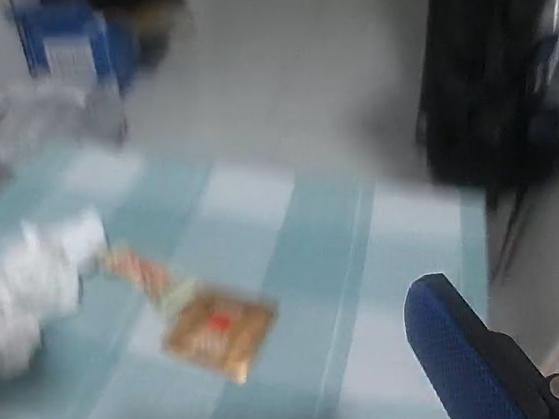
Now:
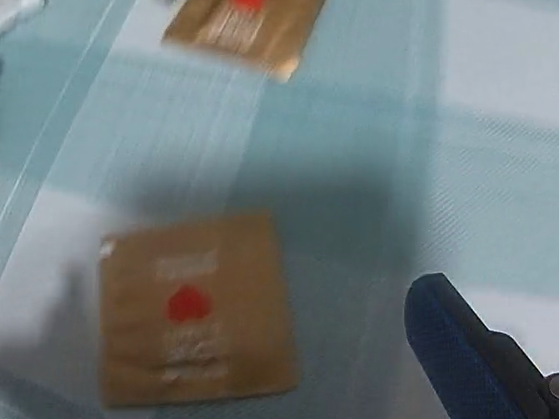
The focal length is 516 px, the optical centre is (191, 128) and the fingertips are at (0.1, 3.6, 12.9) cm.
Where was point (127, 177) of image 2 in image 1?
out of view
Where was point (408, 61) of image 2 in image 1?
[323, 367]
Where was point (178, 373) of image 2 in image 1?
out of view
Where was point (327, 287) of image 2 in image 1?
out of view
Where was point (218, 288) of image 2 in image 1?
out of view
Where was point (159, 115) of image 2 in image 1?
[156, 399]
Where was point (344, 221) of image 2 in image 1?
out of view
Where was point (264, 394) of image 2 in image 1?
out of view
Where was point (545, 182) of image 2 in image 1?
out of view
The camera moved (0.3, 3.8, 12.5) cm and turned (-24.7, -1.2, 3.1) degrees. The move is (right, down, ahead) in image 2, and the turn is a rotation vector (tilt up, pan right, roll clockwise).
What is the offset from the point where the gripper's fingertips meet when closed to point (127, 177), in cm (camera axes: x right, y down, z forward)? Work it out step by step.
Match in image 1: out of view, so can't triangulate
Depth by eye ~ 19.6 cm
Right of the camera = (x - centre x) * depth / focal length = (127 - 191) * 19.6 / 516 = -2.4 cm
Down from the camera = (y - centre y) * depth / focal length = (177 - 128) * 19.6 / 516 = 1.9 cm
From the fingertips = (right, down, depth) - fingertips = (-2.4, 1.9, 19.6) - (0.1, 3.6, 12.9) = (-2.5, -1.7, 6.7) cm
Between the fingers? no
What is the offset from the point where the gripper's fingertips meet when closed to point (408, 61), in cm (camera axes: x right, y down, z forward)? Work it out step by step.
Match in image 1: (323, 367)
Lens distortion: significant, but it mostly cancels in the depth
Corrected for the turn = (323, 367) rotated by (24.7, 1.2, -3.1) degrees = (328, 123)
Shift in x = 328 - 408 = -80 px
Pixels from centre = 328 - 191 = 137 px
Depth = (focal length * move right - pixels from centre * move ahead) / shift = (516 * 0.3 - 137 * 12.5) / (-80) = (154.8 - 1712.5) / (-80) = -1557.7 / (-80) = 19.5 cm
Right of the camera ~ 8.8 cm
Down from the camera ~ -2.7 cm
From the fingertips = (right, down, depth) - fingertips = (8.8, -2.7, 19.5) - (0.1, 3.6, 12.9) = (8.7, -6.3, 6.6) cm
Between the fingers? no
